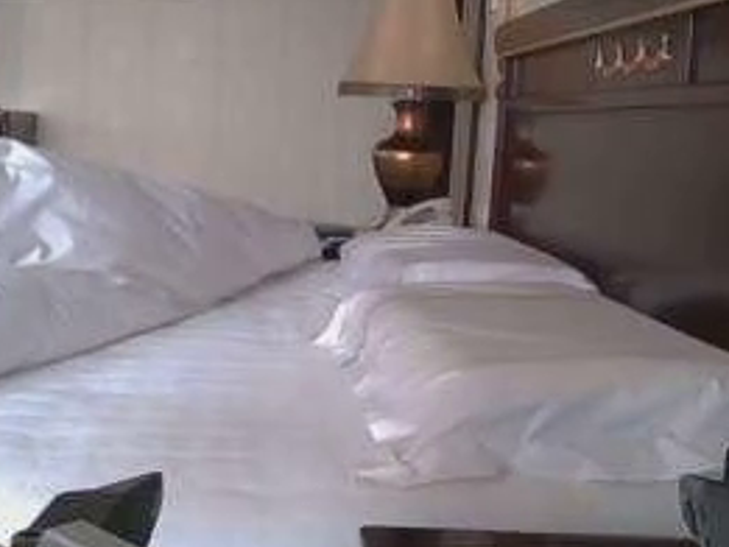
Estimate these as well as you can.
[request] Guess how far pixel (537, 168) is from the lens. Use cm. A rough figure will do. Write numbers in words.
[reply] two hundred forty-three centimetres
[request] Camera-to-pixel (205, 152) range in cm? A rough figure will do. Write numbers in words.
[reply] four hundred forty-six centimetres
[request] Camera distance of pixel (685, 459) in cm? A rough figure will do. Write numbers in words.
[reply] one hundred five centimetres
[request] Could you estimate how much farther pixel (618, 233) is from the camera than pixel (60, 414) in cm? A rough figure will do. Write numbers in words.
[reply] seventy centimetres
